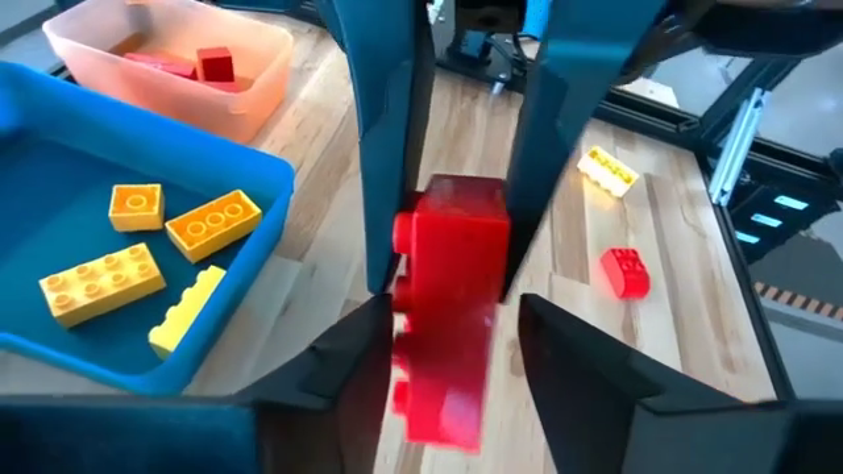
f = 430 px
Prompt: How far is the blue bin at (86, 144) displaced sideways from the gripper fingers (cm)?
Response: 30.8 left

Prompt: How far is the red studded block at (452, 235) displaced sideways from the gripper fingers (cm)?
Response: 0.4 left

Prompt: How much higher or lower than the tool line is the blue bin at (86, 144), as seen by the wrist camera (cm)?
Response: 0.9 up

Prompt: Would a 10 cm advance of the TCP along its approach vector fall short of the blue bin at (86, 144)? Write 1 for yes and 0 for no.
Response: 1

